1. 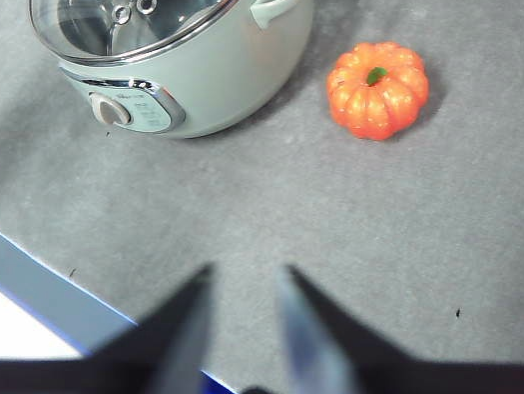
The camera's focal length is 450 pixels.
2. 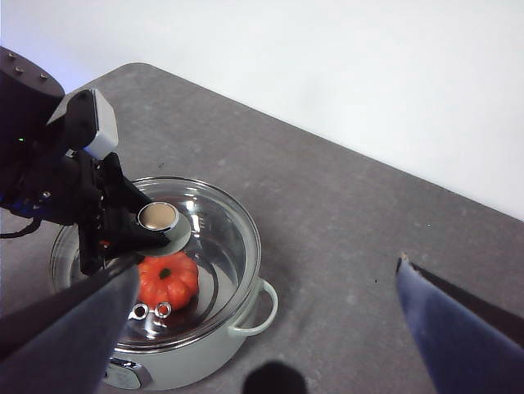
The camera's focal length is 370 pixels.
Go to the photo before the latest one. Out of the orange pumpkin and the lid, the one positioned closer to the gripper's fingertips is the orange pumpkin.
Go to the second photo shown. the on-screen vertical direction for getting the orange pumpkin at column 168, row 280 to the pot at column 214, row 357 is down
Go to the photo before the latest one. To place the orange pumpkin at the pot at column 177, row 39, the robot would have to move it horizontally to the left in the image.
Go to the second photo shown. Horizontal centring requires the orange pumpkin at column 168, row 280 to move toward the right.
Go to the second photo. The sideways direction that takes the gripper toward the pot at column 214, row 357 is left.
